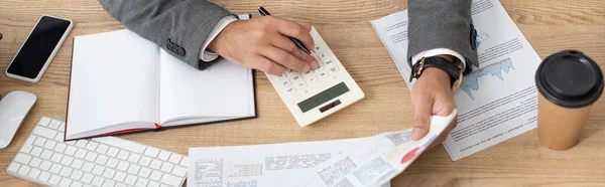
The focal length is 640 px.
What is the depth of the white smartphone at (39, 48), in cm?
121.2
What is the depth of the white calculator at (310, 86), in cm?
107.9
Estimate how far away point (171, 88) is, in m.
1.110
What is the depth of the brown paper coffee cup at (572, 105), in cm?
83.5
